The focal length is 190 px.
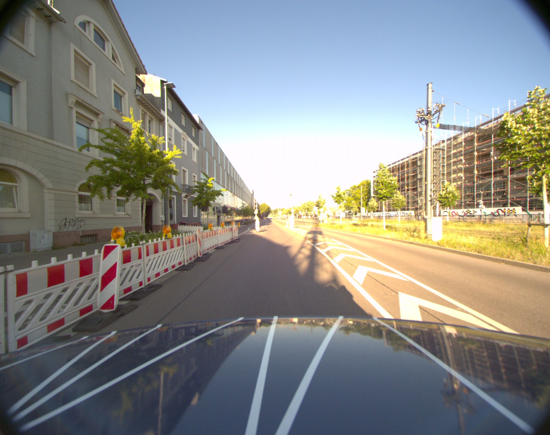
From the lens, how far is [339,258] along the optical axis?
24.9ft

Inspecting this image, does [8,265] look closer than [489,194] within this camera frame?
Yes

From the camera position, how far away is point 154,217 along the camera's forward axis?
18234mm

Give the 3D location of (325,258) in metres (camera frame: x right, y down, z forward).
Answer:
(1.94, 1.54, 7.64)

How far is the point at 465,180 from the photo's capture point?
1777 inches

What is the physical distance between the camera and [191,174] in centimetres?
2616

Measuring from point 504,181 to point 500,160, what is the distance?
4664 centimetres

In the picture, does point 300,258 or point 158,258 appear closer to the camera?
point 158,258

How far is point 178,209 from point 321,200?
2471 cm

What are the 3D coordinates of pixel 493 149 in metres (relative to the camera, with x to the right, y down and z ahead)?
(9.01, -2.90, 8.00)

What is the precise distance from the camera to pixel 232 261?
7.69m

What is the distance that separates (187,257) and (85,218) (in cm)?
898

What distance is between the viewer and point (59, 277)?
260 centimetres

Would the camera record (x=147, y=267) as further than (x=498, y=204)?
No

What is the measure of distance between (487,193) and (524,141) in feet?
164

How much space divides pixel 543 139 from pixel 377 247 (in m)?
6.57

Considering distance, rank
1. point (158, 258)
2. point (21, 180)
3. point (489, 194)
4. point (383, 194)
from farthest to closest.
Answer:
1. point (489, 194)
2. point (383, 194)
3. point (21, 180)
4. point (158, 258)

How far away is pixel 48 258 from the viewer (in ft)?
26.0

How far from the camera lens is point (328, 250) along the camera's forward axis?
30.6 feet

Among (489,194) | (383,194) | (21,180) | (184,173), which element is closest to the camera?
(21,180)

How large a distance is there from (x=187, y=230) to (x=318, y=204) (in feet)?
90.6

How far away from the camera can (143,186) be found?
32.8 feet

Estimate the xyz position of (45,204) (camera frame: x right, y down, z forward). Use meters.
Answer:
(-10.74, -0.70, 8.98)
